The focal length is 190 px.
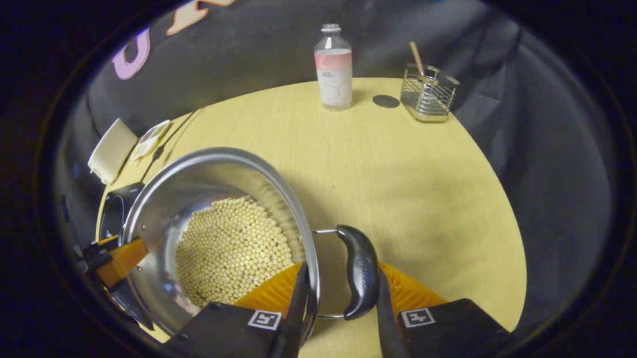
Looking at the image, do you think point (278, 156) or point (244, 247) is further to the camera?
point (278, 156)

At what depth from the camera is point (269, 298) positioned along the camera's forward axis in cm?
8.6

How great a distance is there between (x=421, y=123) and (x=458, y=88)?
356 mm

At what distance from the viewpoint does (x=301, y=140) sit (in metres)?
0.295

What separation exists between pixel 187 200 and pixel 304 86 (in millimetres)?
393

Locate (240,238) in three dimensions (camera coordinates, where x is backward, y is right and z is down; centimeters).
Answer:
(-20.3, -9.7, 8.0)

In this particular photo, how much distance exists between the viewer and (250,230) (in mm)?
207

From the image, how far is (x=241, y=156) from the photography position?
0.579ft

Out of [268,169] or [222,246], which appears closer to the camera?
[268,169]

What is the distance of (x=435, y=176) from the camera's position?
225 mm

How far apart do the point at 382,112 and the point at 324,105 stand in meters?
0.111

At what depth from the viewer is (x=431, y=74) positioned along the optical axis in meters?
0.274

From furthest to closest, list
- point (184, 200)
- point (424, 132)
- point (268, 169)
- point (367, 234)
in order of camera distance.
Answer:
point (424, 132) → point (184, 200) → point (367, 234) → point (268, 169)

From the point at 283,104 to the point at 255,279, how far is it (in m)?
0.370

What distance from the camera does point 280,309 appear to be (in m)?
0.075

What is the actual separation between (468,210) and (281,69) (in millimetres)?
514

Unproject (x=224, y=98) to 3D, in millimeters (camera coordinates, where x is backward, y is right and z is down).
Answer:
(-446, -278, -266)

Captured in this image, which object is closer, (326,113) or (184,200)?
(184,200)

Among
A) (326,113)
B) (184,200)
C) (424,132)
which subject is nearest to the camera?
(184,200)

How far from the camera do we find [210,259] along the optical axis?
188 millimetres

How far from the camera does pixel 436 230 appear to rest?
18.1cm

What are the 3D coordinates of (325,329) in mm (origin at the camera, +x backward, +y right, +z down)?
(-132, 2, 175)

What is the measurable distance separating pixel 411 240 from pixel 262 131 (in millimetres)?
311
